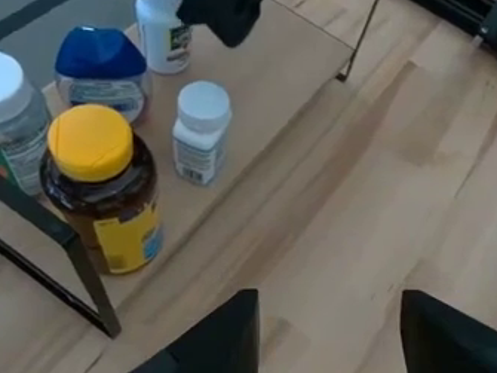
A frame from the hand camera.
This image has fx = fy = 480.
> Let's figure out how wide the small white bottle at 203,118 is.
41 millimeters
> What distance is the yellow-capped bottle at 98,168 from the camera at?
279 millimeters
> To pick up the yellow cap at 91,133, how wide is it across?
46 millimeters
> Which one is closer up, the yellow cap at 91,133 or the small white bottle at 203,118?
the yellow cap
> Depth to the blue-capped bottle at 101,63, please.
372 millimeters
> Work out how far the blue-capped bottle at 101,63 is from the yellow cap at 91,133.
121 millimeters
